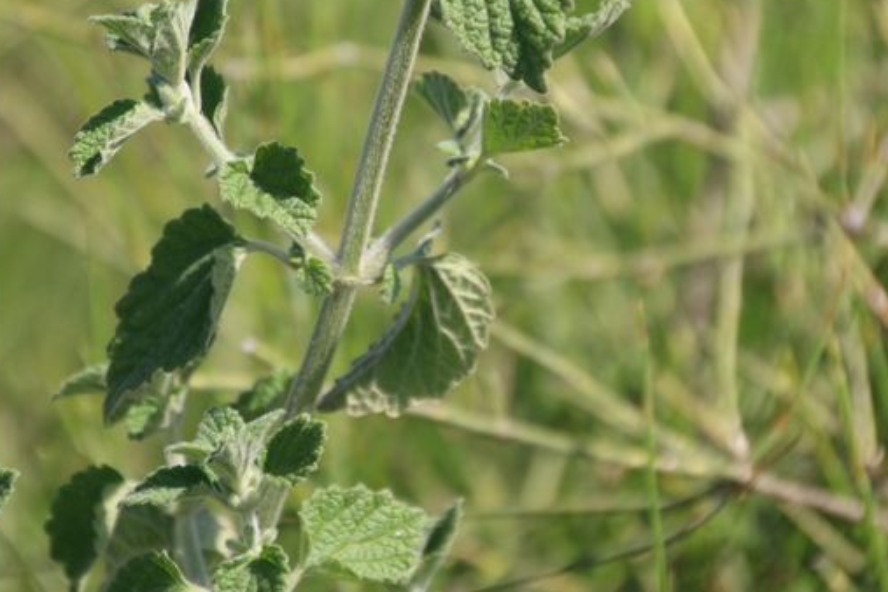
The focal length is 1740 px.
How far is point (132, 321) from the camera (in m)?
0.278
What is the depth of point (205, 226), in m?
0.284
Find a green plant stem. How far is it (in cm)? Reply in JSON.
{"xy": [363, 200], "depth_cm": 27.5}
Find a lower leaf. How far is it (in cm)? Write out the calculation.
Position in the image: (421, 342)
Opposite edges: (354, 414), (482, 274)
Size in the image = sqrt((482 - 354)**2 + (414 - 274)**2) = 190 px
True size ~ 3.2 cm
Distance from the camera = focal length * true size / size in the image = 1740 * 3.2 / 190 = 29.3 cm
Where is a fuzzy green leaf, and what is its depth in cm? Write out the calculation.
Position in the image: (172, 302)
Opposite edges: (107, 417), (221, 216)
Size in the image = sqrt((221 - 107)**2 + (417 - 216)**2) = 231 px
True size ~ 3.7 cm
Distance from the camera = focal length * true size / size in the image = 1740 * 3.7 / 231 = 27.9 cm
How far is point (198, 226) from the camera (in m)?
0.284
